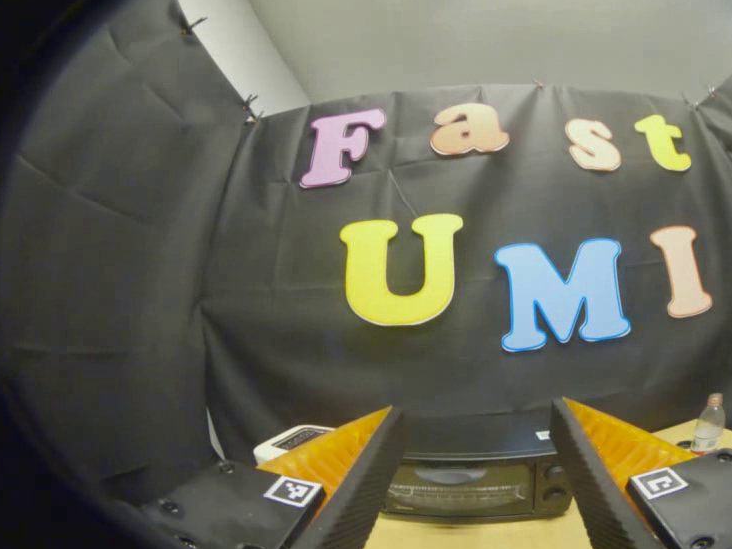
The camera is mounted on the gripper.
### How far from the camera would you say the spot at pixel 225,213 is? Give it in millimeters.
1093 mm

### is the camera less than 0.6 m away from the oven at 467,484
Yes

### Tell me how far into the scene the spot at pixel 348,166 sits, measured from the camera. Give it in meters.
1.079 m

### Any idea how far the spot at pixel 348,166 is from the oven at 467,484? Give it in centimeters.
108.6 cm

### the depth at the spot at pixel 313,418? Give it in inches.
33.4 in

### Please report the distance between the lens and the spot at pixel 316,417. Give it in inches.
33.2 in

